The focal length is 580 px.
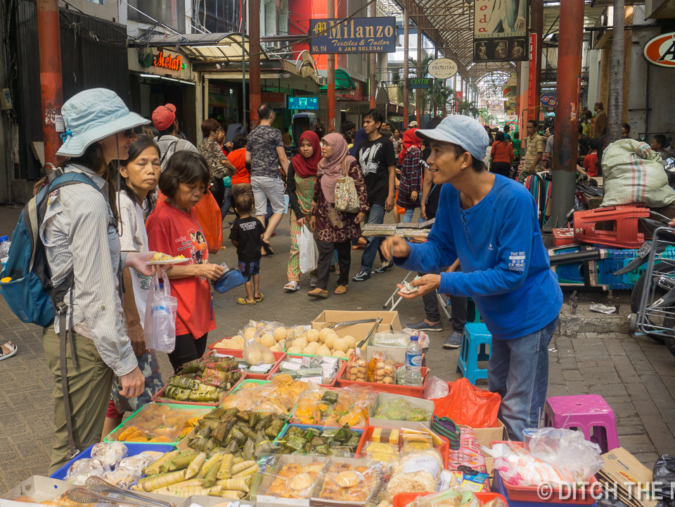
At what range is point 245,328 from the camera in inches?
187

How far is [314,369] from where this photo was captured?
375cm

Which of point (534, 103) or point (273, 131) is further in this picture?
point (534, 103)

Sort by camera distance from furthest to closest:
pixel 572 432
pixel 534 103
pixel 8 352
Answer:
pixel 534 103 → pixel 8 352 → pixel 572 432

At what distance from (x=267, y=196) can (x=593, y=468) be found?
23.2ft

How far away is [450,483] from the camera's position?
2462mm

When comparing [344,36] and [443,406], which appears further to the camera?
[344,36]

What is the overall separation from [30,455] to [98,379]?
1.64 meters

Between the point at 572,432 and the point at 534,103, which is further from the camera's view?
the point at 534,103

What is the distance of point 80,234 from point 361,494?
1.55 m

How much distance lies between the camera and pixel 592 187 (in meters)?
9.14

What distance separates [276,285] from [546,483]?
5.97 meters

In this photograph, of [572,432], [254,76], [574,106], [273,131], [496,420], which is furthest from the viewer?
[254,76]

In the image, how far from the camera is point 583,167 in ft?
45.5

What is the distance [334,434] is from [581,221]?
15.5 feet

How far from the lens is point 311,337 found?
4.50 m

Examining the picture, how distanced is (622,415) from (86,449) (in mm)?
3632

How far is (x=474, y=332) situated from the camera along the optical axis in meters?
4.75

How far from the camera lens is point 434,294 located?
20.9 feet

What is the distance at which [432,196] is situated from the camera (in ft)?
23.6

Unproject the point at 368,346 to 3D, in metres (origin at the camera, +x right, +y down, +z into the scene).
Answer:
(0.21, 0.62, 3.89)

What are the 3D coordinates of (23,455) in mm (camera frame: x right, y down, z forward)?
(-2037, 1307, 3798)

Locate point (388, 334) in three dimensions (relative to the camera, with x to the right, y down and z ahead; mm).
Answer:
(364, 575, 4166)
